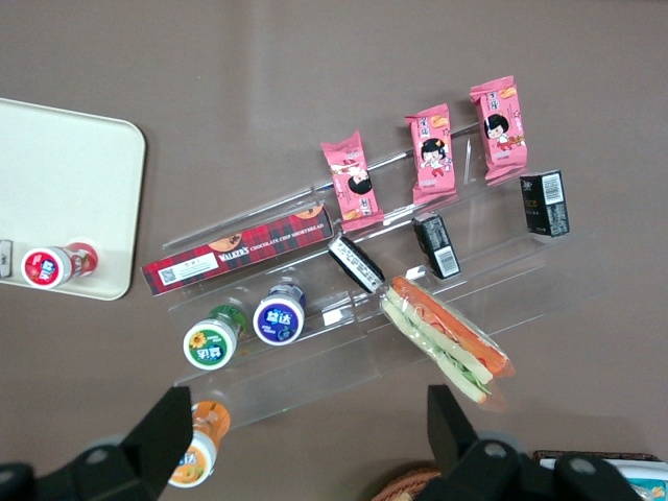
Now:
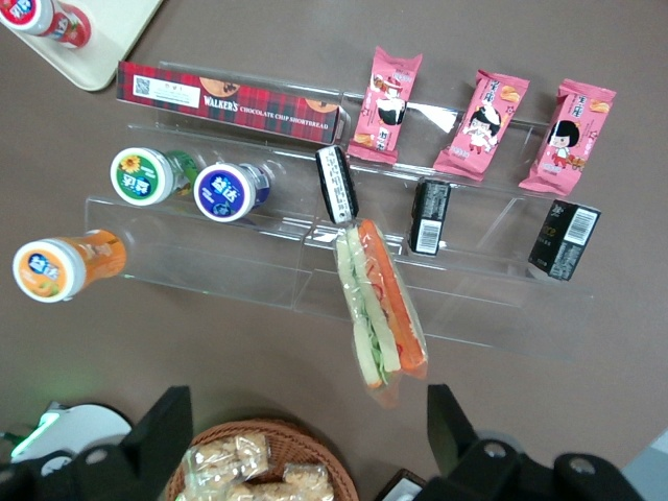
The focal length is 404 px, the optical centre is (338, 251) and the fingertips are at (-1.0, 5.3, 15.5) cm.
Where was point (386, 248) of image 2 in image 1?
[422, 290]
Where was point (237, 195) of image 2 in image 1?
[290, 317]
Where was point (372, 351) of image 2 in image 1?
[463, 375]
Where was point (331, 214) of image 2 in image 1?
[365, 288]
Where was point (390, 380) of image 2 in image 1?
[491, 389]
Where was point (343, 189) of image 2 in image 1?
[364, 264]
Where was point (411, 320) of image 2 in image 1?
[476, 334]
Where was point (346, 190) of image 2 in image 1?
[366, 264]
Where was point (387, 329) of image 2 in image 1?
[464, 351]
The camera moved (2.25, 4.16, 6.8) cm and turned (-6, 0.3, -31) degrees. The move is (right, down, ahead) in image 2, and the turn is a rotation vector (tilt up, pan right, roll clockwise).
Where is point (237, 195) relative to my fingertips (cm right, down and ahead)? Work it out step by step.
Same point in image 1: (290, 317)
Lens distortion: small
Without the rotation = (290, 317) rotated by (6, -0.3, 31) degrees = (272, 242)
Disparity in y = 242 - 195 = 47 px
Pixels from centre = 242 - 251 = -9 px
Depth = (focal length * move down - pixels from centre * move ahead) / disparity = (404 * 4.16 - (-9) * 6.8) / 47 = (1680.64 - (-61.2)) / 47 = 1741.84 / 47 = 37.1 cm
Right of the camera = (x - centre x) * depth / focal length = (237 - 338) * 37.1 / 404 = -9.3 cm
Down from the camera = (y - centre y) * depth / focal length = (195 - 251) * 37.1 / 404 = -5.1 cm
From the fingertips = (right, down, depth) - fingertips = (-9.3, -5.1, 37.1) - (-1.0, 5.3, 15.5) = (-8.3, -10.4, 21.6) cm
Between the fingers? no
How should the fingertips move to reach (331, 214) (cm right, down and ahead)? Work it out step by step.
Same point in image 1: (365, 288)
Lens distortion: small
Without the rotation = (365, 288) rotated by (6, -0.3, 31) degrees = (351, 256)
Disparity in y = 256 - 214 = 42 px
Pixels from centre = 256 - 251 = 5 px
Depth = (focal length * move down - pixels from centre * move ahead) / disparity = (404 * 4.16 - 5 * 6.8) / 42 = (1680.64 - 34) / 42 = 1646.64 / 42 = 39.2 cm
Right of the camera = (x - centre x) * depth / focal length = (331 - 338) * 39.2 / 404 = -0.7 cm
Down from the camera = (y - centre y) * depth / focal length = (214 - 251) * 39.2 / 404 = -3.6 cm
From the fingertips = (right, down, depth) - fingertips = (-0.7, -3.6, 39.2) - (-1.0, 5.3, 15.5) = (0.3, -8.9, 23.7) cm
Between the fingers? no
